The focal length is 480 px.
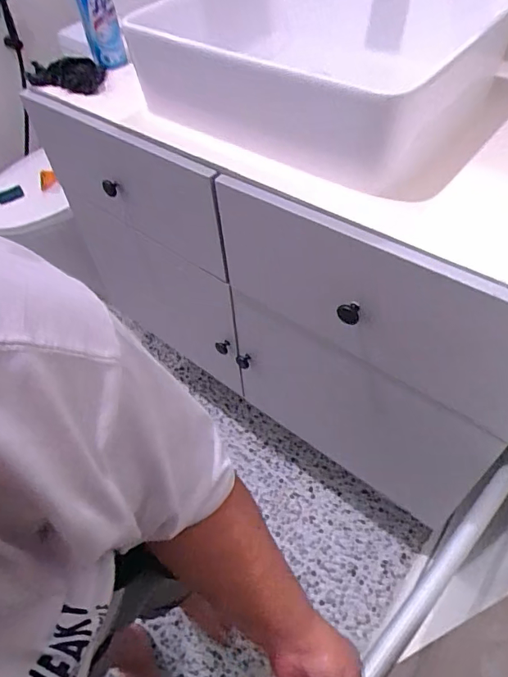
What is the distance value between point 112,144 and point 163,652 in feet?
3.382

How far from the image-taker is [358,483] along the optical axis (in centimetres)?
124.3

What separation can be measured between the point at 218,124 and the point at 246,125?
0.210 ft

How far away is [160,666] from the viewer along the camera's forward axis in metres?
1.007

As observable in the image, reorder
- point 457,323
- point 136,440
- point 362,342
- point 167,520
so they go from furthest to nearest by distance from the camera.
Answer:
point 362,342, point 457,323, point 167,520, point 136,440

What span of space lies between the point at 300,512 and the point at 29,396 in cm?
111.1

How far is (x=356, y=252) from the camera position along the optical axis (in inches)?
22.79

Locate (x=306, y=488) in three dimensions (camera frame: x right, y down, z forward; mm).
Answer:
(136, 393, 1243)

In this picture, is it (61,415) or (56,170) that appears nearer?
(61,415)

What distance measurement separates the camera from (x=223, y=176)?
27.21 inches

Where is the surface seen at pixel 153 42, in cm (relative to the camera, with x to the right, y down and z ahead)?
(-14.9, -43.9, 70.5)

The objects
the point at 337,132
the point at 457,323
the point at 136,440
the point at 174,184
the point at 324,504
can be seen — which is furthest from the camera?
the point at 324,504

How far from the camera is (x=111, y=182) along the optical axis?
883 mm

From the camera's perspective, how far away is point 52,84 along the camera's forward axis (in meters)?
0.934

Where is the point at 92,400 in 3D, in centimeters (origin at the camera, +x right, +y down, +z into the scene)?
(-7.7, 2.9, 22.6)

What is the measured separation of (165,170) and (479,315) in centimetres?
51.6

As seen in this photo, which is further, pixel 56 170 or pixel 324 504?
pixel 324 504

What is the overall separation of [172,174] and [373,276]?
0.371m

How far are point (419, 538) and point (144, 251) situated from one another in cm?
90.9

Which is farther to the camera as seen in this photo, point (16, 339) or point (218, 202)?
point (218, 202)

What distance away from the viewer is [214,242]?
2.623ft

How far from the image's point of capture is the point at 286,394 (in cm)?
101.0

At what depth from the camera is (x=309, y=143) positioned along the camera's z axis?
67.9 cm
